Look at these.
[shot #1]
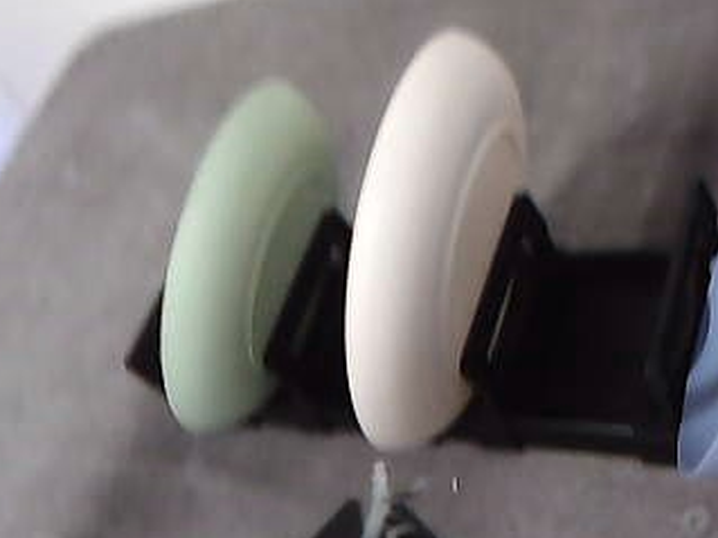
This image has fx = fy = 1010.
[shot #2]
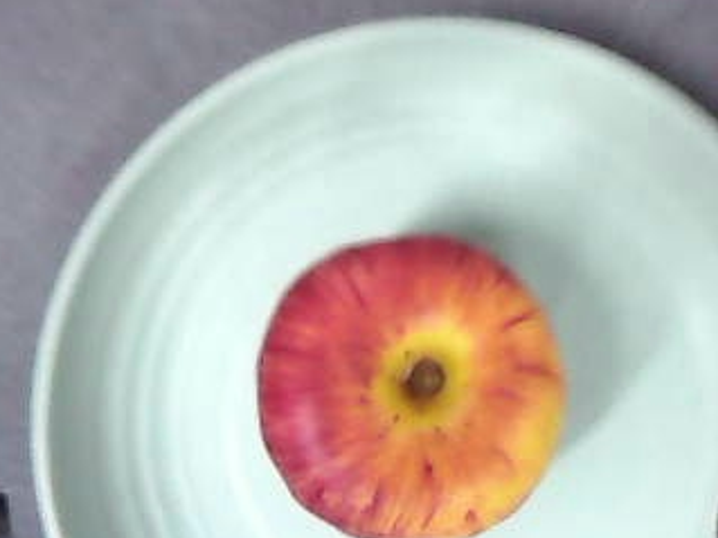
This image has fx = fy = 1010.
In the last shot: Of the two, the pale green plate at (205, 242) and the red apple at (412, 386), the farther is the pale green plate.
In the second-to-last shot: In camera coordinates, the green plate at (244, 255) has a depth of 496 millimeters.
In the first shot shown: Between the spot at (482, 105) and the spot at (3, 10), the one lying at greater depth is the spot at (3, 10).
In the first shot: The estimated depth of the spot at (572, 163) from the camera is 616 millimeters.
